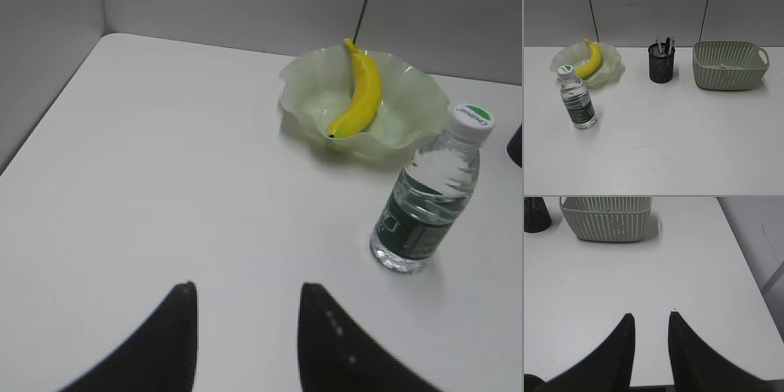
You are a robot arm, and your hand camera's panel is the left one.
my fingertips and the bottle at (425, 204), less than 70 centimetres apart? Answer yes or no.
yes

